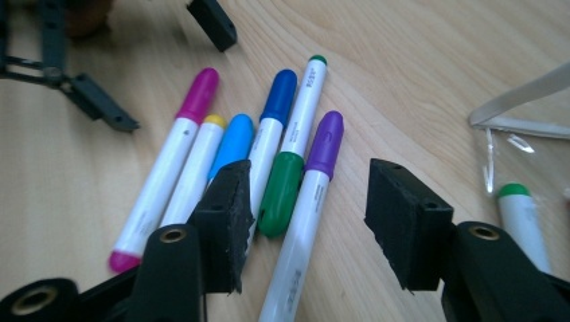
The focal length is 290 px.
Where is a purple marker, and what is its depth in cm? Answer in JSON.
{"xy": [288, 281], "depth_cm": 13.3}
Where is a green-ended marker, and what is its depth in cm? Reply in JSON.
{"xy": [281, 191], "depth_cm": 15.5}
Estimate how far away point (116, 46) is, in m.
0.22
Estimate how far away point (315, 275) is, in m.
0.15
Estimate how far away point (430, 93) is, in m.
0.21
